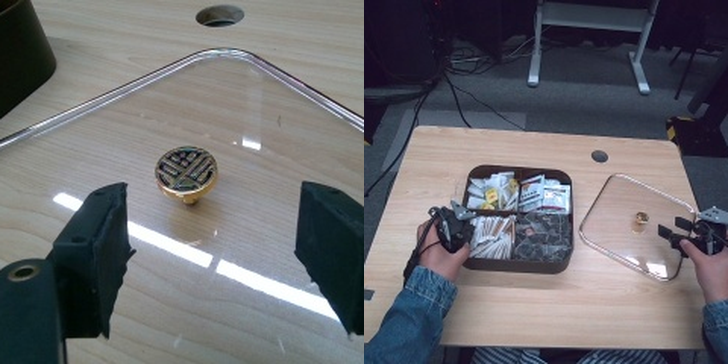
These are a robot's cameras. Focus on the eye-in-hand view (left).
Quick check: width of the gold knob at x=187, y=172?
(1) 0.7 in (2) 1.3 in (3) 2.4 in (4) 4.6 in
2
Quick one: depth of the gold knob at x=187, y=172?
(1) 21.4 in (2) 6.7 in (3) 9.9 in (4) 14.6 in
2
